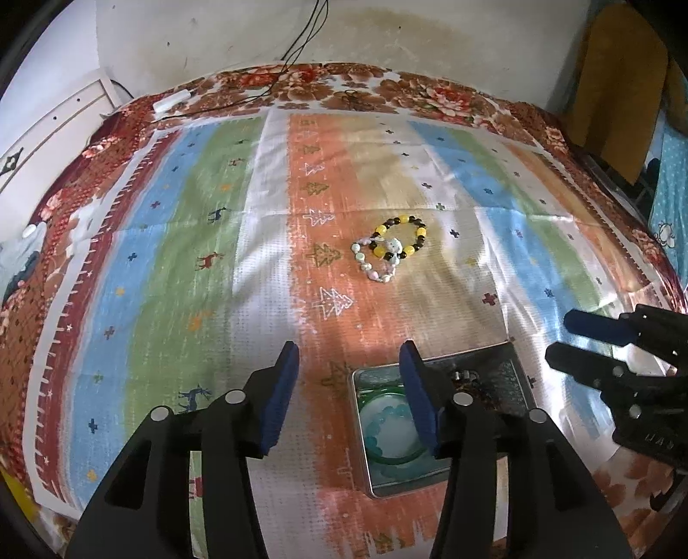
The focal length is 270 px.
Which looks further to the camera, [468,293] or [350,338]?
[468,293]

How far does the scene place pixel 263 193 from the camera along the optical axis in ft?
1.205

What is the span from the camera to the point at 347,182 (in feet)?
1.322

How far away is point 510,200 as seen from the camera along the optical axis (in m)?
0.438

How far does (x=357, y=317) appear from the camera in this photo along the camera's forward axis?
0.265 metres

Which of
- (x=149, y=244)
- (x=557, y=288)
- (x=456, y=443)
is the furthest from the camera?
(x=557, y=288)

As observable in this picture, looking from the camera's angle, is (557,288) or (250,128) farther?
(250,128)

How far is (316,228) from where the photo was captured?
33.4 cm

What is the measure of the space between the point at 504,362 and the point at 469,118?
0.887 metres

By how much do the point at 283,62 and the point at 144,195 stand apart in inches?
29.12

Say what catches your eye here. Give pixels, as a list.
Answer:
- yellow-and-black bead bracelet (406,239)
- white bead bracelet (372,265)
- green bangle (386,461)
- turquoise bead bracelet (375,429)

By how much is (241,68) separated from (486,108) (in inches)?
36.46

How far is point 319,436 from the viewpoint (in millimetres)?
193

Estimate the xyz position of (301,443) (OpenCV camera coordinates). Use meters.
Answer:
(-0.039, 0.131, 0.187)

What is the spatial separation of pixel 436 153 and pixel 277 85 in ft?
1.900

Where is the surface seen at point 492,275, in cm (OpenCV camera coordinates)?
(19.1, -1.1, 31.5)

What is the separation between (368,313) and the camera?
270 mm

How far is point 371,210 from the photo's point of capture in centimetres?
36.5
